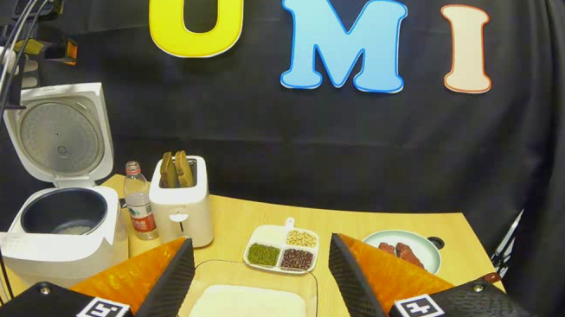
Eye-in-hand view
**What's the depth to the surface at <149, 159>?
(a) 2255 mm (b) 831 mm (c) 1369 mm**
(b)

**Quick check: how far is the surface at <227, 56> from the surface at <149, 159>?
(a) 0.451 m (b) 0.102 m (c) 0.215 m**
(a)

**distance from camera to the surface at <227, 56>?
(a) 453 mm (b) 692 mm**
(b)

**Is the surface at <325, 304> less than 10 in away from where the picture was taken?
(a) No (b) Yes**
(a)

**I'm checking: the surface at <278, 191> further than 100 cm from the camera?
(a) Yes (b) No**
(b)

